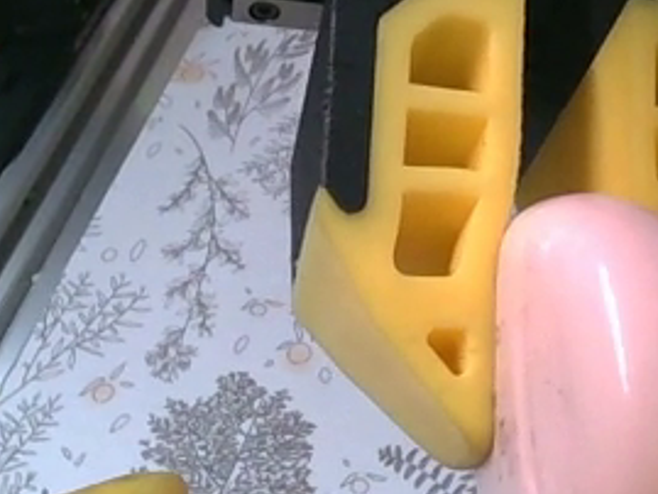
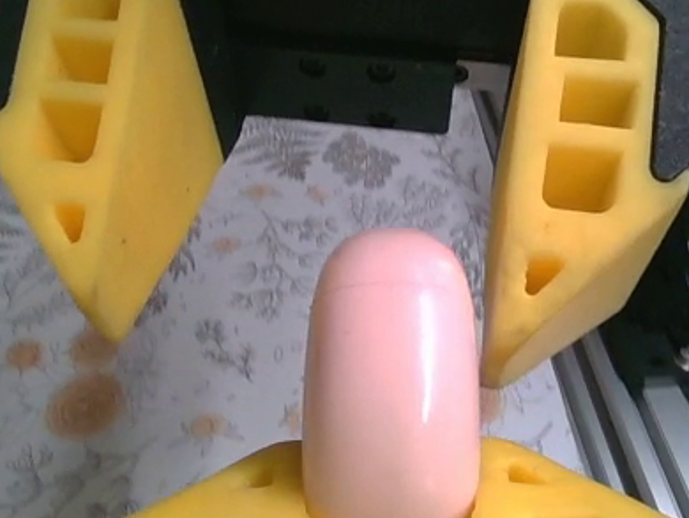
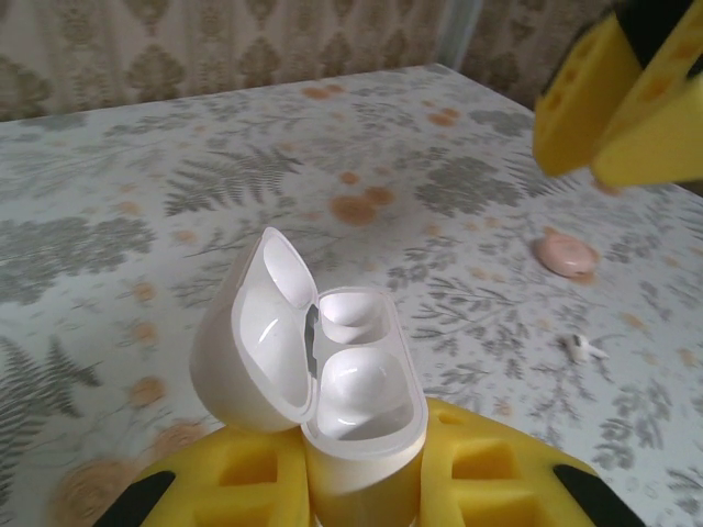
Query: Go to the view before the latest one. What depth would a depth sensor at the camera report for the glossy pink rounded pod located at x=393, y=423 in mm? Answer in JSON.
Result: {"result_mm": 70}
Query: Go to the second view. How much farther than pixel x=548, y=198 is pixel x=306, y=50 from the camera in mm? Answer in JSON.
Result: {"result_mm": 44}
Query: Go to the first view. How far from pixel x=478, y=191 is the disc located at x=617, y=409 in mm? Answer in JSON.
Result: {"result_mm": 34}
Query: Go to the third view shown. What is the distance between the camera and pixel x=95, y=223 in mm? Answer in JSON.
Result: {"result_mm": 333}
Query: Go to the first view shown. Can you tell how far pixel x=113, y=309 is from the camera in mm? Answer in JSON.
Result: {"result_mm": 388}
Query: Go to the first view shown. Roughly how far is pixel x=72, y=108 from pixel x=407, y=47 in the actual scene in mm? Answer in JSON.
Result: {"result_mm": 363}
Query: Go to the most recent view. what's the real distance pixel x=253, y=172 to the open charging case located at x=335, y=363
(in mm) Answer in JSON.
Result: {"result_mm": 375}
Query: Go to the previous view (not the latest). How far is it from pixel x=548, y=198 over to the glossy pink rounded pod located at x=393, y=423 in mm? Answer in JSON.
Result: {"result_mm": 52}
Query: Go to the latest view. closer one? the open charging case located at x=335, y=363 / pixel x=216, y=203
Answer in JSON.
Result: {"result": "open charging case located at x=335, y=363"}
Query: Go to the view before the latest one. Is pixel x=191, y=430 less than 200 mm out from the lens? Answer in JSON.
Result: {"result": false}
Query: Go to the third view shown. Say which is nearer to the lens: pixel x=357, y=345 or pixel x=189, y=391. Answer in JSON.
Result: {"result": "pixel x=357, y=345"}
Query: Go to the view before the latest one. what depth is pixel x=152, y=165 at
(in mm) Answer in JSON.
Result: {"result_mm": 117}
